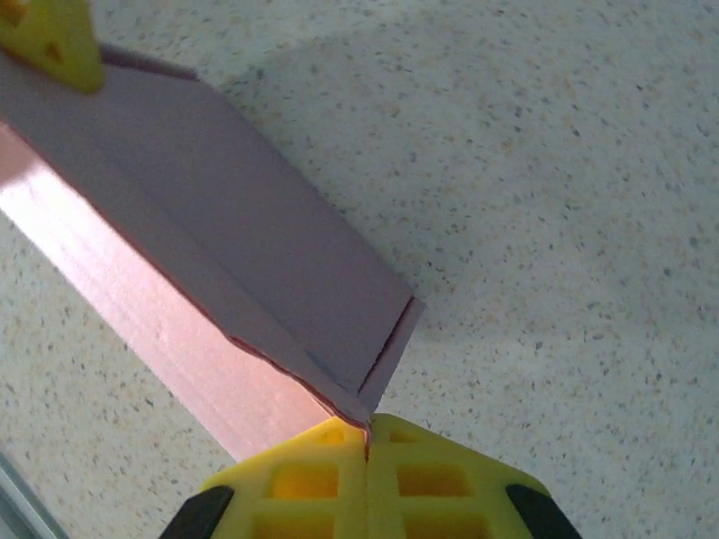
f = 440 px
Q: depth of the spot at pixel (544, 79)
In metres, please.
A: 0.199 metres
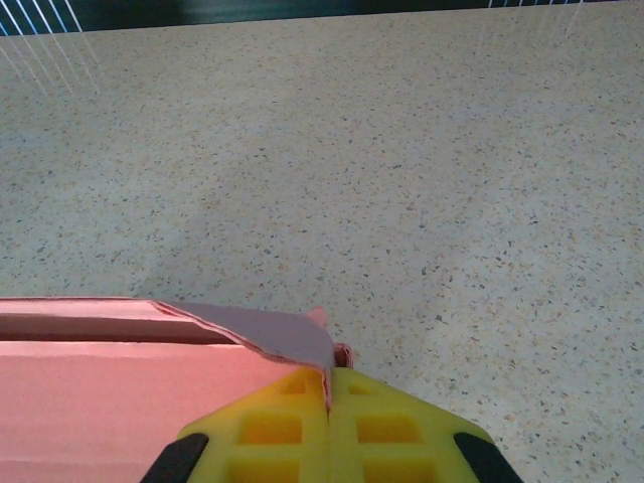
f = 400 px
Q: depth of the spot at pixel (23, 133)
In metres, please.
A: 0.350 metres
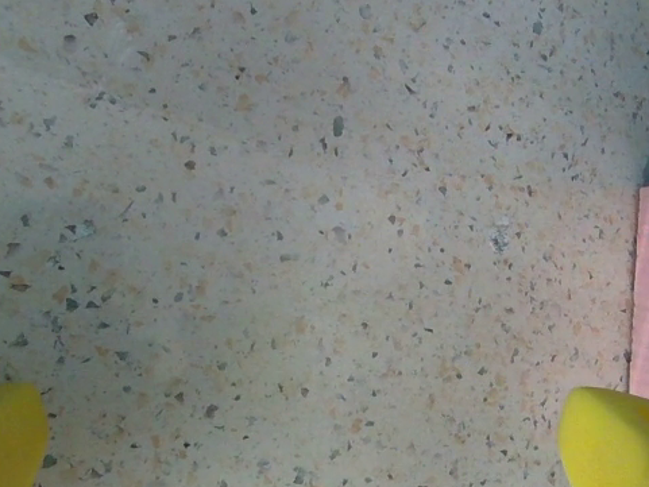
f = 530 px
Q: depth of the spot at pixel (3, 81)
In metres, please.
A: 0.102 metres
